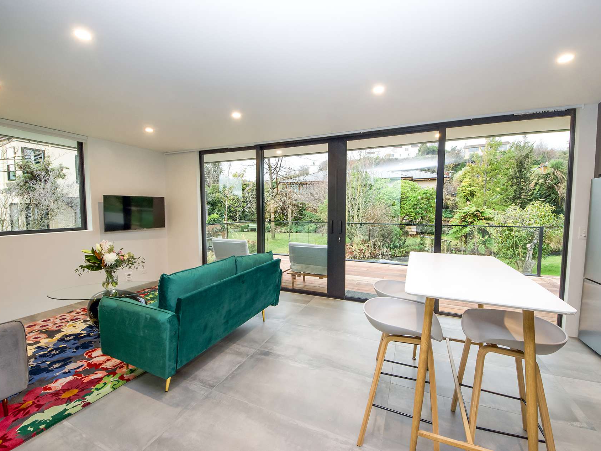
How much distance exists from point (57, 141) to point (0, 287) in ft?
6.72

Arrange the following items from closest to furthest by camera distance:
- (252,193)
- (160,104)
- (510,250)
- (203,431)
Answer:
1. (203,431)
2. (160,104)
3. (510,250)
4. (252,193)

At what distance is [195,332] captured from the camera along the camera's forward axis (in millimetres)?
2110

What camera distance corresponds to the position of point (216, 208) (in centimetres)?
498

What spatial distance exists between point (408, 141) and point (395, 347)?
8.50 feet

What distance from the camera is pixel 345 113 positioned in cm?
290

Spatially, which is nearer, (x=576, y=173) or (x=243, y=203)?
(x=576, y=173)

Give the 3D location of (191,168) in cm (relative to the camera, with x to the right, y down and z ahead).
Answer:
(-209, -109, 499)

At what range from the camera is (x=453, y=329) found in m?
3.00

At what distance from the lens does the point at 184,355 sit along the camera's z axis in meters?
2.04

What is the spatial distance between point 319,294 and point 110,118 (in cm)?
367

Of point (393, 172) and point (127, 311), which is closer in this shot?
point (127, 311)

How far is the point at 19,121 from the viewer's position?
326 cm

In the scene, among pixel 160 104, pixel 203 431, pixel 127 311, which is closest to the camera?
pixel 203 431

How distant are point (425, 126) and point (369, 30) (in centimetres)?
214

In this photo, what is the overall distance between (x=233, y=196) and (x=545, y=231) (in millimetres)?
4649

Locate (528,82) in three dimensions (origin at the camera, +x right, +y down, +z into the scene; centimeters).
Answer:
(192, -120, 213)

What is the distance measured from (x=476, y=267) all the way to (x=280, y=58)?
6.73 feet

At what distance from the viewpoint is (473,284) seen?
4.48 feet

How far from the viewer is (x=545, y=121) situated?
2.95m

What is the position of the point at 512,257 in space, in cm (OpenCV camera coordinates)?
(286, 43, 341)

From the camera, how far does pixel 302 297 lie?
412cm

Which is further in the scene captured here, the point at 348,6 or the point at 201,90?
the point at 201,90
